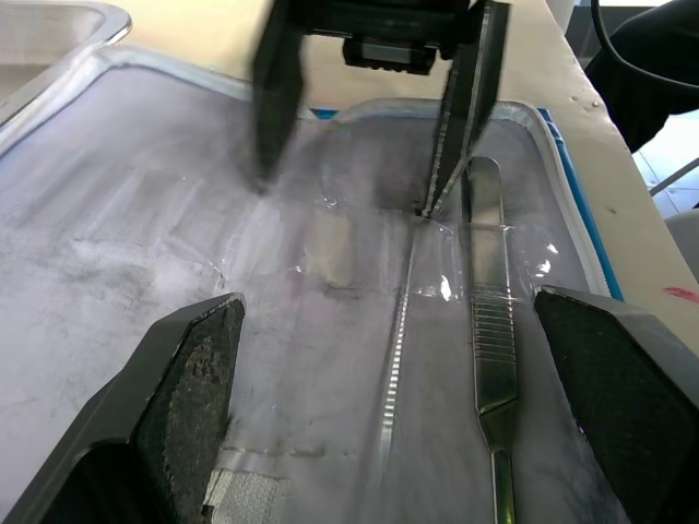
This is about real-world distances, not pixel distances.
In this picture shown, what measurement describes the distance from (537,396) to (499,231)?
0.046 m

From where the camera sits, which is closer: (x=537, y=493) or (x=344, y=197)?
(x=537, y=493)

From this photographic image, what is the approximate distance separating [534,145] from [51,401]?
0.149 m

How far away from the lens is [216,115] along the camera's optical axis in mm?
151

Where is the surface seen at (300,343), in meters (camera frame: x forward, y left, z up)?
(0.095, 0.011, -0.019)

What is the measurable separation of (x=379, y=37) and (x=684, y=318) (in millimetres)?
119

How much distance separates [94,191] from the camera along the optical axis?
120 millimetres

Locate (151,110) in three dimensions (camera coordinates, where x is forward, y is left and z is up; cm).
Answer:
(14.8, 6.9, 5.1)

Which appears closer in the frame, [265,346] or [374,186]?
[265,346]

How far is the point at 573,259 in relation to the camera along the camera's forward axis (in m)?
0.108

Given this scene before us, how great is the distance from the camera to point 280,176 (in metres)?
0.132

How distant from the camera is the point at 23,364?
0.087 meters

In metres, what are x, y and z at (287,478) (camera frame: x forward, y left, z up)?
(0.077, 0.011, -0.040)

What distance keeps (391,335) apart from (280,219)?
0.047m

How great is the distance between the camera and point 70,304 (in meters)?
0.097

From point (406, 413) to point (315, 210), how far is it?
0.205 feet

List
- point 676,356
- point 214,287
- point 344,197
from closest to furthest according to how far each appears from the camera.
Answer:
1. point 676,356
2. point 214,287
3. point 344,197

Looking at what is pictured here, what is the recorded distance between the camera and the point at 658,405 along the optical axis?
0.061m

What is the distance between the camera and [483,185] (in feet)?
0.419

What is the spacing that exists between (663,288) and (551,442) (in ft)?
0.182

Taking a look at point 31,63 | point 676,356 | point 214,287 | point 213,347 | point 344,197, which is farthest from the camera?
point 31,63

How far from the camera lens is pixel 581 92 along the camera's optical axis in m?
0.182
